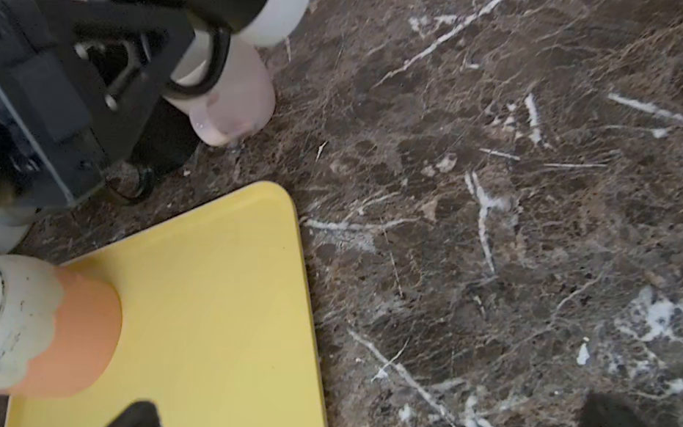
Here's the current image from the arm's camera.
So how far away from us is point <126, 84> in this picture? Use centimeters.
20.5 centimeters
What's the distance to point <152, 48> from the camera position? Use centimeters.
22.2 centimeters
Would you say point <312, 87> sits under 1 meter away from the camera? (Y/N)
Y
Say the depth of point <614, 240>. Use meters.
0.304 meters
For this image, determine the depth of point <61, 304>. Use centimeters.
38.5 centimeters
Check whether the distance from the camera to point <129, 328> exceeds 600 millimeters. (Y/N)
N
